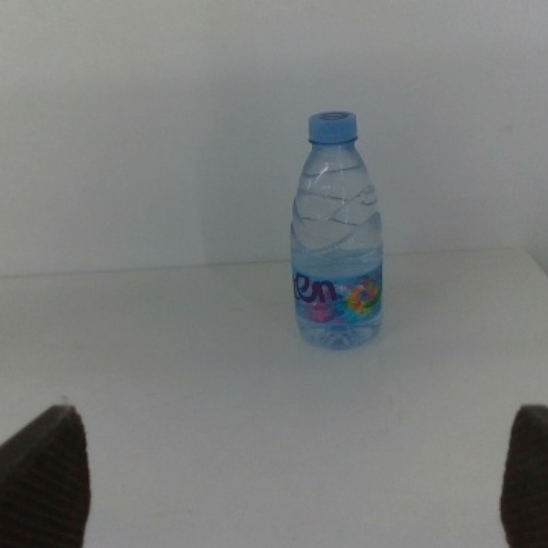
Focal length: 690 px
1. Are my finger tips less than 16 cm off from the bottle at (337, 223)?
Nope
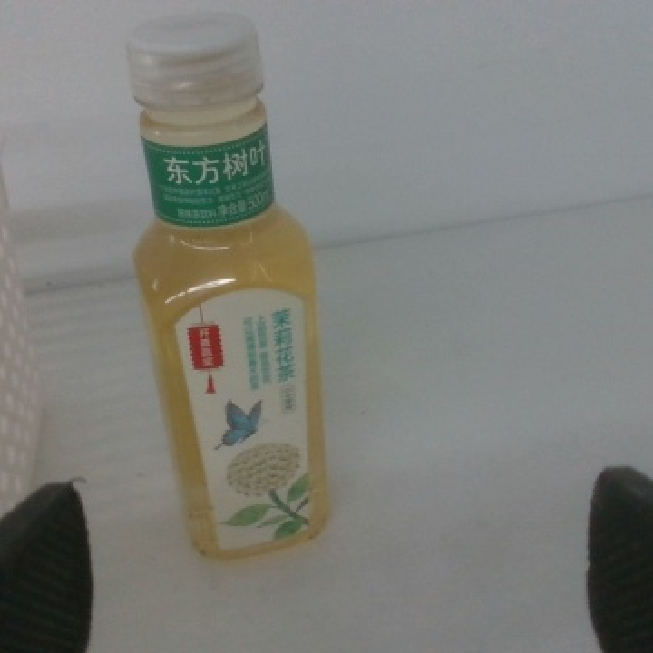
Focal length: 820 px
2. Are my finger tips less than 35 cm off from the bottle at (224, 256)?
Yep
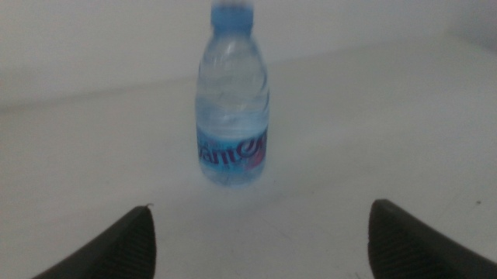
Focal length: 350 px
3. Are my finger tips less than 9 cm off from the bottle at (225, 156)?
Nope
